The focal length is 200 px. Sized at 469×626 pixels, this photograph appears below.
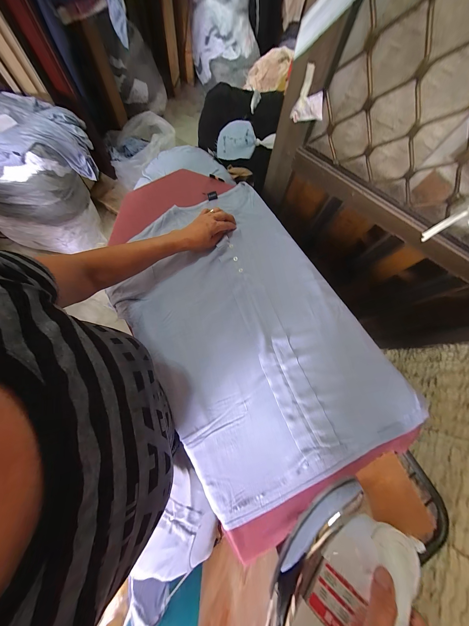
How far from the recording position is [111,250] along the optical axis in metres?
0.381

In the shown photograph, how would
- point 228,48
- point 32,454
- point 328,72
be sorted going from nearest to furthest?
point 32,454 → point 328,72 → point 228,48

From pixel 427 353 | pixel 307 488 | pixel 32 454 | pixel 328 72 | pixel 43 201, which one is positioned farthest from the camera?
pixel 43 201

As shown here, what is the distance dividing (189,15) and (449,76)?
7.158ft

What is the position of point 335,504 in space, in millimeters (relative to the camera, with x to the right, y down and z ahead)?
(159, 303, 313)

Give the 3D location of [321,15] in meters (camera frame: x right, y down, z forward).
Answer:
(0.122, -0.414, 0.275)

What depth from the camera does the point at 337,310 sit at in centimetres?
46.9

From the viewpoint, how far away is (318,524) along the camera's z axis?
0.300 meters

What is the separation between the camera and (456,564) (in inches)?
13.91

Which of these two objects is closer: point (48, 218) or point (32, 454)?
point (32, 454)

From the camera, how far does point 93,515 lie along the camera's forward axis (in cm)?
14.6

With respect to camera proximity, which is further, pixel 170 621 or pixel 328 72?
pixel 170 621

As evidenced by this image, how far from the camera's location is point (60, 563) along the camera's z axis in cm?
12.3

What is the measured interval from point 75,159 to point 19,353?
4.274 ft

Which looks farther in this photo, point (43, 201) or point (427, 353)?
point (43, 201)

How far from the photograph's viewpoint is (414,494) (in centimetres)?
41.2

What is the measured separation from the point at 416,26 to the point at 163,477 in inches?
28.23

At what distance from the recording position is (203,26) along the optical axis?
149.4 centimetres

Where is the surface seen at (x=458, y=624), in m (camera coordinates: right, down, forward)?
(0.363, 0.504, 0.320)

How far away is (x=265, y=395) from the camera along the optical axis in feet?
1.376

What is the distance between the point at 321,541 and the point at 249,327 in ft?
1.145

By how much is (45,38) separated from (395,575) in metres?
1.850

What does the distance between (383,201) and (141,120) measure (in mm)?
1758
